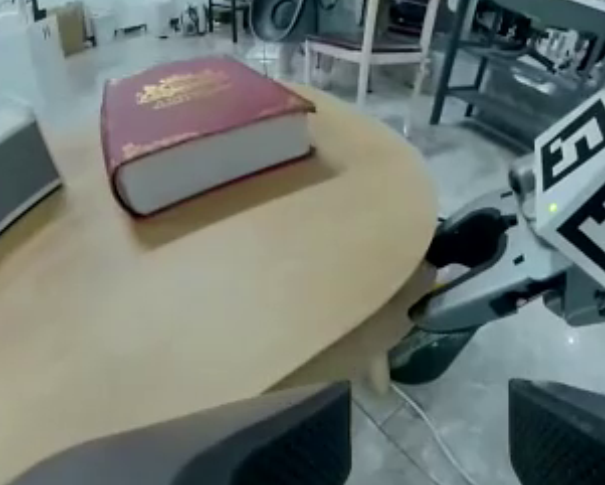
1. If I'm looking through this camera, how far away is the spot at (475, 208) (cm)? Round it.
21
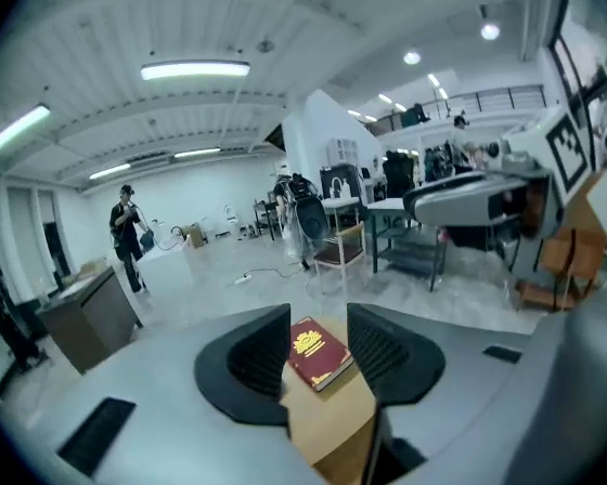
2. If I'm looking through this camera, how far away is the red book near (319, 351) (cm)? Round it.
52
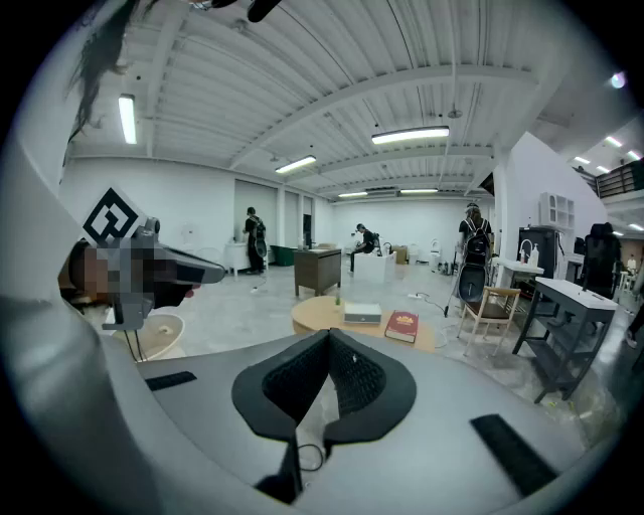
3. If I'm looking through this camera, how far away is the coffee table near (313, 321) (cm)? Round it.
96
